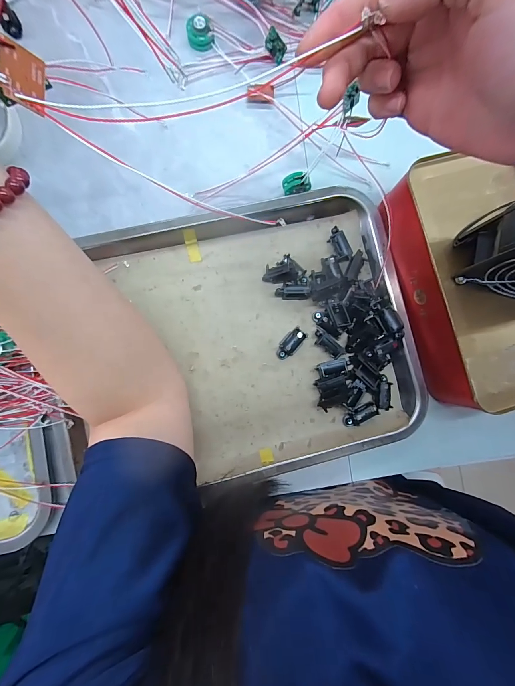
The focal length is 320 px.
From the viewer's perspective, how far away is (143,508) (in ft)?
0.678

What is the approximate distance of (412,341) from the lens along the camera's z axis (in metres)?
0.319

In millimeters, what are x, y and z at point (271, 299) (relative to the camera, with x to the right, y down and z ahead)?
(15, -45, 329)

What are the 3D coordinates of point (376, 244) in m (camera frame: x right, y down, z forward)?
(0.123, -0.101, 0.327)

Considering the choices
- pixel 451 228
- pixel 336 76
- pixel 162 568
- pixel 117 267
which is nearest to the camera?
pixel 336 76

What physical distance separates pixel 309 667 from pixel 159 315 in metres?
0.276

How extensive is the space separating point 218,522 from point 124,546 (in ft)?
0.198

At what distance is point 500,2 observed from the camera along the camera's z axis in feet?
0.371

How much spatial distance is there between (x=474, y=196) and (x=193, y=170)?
273mm

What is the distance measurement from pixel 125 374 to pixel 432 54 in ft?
0.844

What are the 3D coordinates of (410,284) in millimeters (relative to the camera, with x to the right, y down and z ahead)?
(153, -59, 317)

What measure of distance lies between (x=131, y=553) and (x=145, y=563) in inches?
0.41

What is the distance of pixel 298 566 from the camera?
186 mm

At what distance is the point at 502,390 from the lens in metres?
0.279

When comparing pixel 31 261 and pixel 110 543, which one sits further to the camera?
pixel 110 543

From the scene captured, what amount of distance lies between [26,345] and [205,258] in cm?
18.1

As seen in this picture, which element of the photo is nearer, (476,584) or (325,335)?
(476,584)

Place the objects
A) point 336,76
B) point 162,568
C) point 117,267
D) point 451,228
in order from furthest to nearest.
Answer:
point 117,267
point 451,228
point 162,568
point 336,76

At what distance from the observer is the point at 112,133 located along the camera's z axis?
327 mm

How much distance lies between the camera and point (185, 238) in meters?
0.322

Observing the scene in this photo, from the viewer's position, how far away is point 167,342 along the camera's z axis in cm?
31.8

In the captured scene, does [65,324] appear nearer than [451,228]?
Yes

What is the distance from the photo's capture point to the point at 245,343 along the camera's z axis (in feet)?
1.077
